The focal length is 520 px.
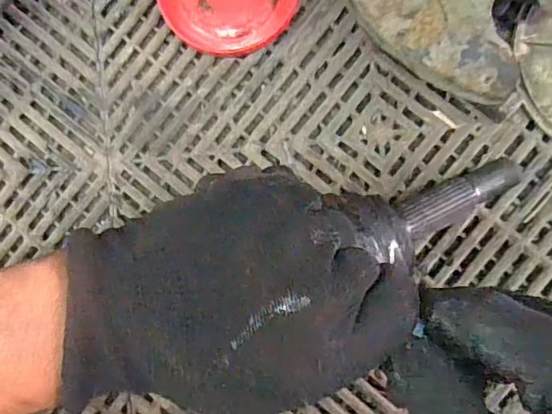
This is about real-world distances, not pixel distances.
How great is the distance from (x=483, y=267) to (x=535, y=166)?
7.8cm

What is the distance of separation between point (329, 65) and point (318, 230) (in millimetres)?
214

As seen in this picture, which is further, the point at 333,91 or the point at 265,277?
the point at 333,91

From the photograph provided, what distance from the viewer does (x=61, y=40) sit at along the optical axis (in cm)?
37.5

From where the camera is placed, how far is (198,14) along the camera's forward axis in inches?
14.44

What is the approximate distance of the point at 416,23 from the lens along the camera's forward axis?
0.28 m

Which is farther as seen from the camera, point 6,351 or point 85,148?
point 85,148

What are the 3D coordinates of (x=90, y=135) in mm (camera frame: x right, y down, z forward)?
(-140, -54, 380)

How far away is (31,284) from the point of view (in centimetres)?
18.0

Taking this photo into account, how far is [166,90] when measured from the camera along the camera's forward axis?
377 mm

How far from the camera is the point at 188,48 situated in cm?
37.6

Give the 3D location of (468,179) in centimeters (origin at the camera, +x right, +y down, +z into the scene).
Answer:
(12.4, -1.9, 34.8)

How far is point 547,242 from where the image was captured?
0.38 metres

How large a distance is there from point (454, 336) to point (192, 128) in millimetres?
244

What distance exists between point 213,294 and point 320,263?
0.04m

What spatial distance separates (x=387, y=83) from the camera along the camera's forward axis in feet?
1.23

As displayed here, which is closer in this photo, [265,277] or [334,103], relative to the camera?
[265,277]

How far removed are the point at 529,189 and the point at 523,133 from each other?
39 millimetres

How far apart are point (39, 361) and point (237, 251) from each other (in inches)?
3.06

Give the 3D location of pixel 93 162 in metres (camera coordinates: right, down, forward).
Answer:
(-0.138, -0.034, 0.380)

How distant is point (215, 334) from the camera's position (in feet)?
0.58
